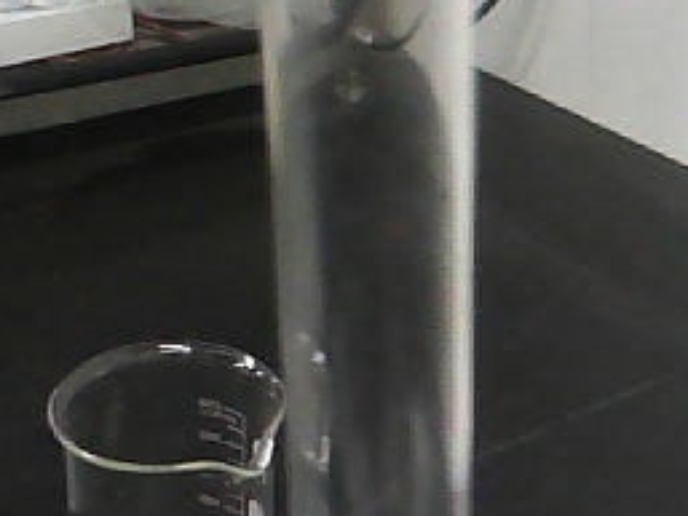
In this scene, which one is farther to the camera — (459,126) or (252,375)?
(252,375)

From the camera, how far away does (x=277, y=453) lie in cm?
53.6

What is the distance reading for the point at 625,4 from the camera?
91.7cm

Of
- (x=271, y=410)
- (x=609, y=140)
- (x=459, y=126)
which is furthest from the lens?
(x=609, y=140)

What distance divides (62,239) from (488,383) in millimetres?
295

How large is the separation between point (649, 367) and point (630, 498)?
0.417 feet

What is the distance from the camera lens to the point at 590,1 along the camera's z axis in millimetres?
943

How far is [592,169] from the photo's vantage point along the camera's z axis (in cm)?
96.5

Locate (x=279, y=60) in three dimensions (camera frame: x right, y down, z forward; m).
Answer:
(-0.005, -0.016, 0.108)

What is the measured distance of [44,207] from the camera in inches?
34.33

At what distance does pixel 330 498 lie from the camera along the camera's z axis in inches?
4.67

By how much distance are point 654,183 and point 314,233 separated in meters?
0.853

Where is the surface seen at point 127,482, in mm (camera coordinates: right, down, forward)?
(-71, 75, 448)

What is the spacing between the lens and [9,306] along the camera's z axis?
0.750m

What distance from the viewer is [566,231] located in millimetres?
874

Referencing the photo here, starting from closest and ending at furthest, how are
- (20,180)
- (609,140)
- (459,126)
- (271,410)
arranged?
1. (459,126)
2. (271,410)
3. (20,180)
4. (609,140)

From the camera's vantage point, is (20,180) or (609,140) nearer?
(20,180)

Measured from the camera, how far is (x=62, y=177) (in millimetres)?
915

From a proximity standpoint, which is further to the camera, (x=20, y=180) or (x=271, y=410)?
(x=20, y=180)

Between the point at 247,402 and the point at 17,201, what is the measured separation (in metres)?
0.433

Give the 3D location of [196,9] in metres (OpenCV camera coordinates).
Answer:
(-0.098, -0.167, 0.899)
